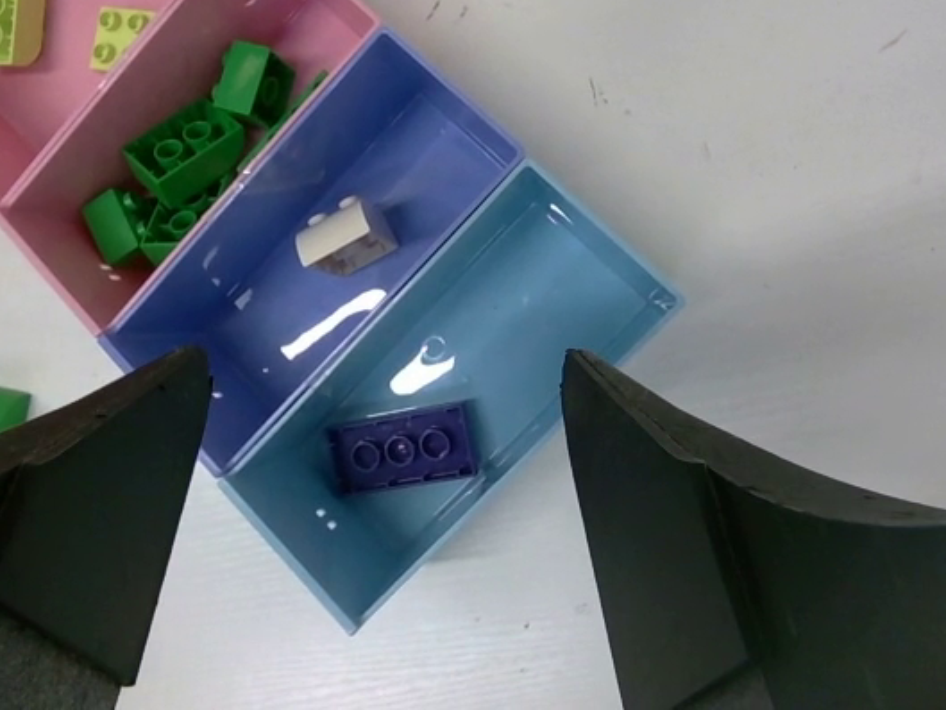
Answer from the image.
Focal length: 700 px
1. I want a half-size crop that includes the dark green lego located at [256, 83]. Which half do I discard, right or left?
right
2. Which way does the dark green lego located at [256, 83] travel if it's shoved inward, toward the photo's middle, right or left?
right
